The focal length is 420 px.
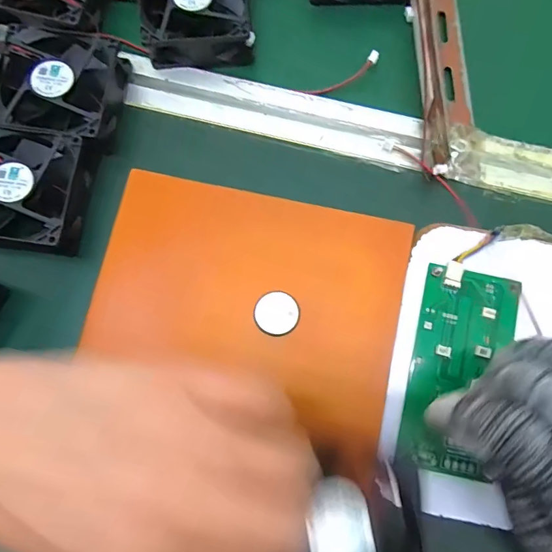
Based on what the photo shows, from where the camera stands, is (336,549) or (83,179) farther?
(83,179)

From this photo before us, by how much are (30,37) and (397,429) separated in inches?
14.94

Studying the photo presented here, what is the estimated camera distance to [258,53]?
39.9 cm

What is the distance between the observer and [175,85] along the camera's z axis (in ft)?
1.14

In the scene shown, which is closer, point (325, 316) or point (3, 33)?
point (325, 316)

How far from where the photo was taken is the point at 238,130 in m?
0.33

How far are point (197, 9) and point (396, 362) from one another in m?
0.30

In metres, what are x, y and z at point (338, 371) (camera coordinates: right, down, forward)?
(0.043, 0.064, 0.270)

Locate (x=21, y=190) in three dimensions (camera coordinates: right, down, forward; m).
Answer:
(-0.169, -0.056, 0.308)

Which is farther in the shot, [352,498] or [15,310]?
[15,310]

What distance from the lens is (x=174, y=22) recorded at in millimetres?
334

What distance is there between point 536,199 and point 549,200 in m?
0.01

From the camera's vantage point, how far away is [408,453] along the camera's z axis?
0.25m

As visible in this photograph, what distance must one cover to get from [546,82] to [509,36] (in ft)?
0.23

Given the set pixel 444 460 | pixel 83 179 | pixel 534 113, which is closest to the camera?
pixel 444 460

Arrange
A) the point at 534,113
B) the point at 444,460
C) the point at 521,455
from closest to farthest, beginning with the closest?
the point at 521,455
the point at 444,460
the point at 534,113

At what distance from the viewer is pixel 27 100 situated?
328 mm

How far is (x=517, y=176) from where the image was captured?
1.006ft

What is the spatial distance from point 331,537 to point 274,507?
54 mm

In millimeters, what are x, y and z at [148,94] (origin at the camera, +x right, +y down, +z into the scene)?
(-98, -141, 354)

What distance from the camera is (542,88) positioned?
0.48m

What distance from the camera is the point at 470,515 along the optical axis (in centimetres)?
24.4

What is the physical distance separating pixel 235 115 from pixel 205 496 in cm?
28.5
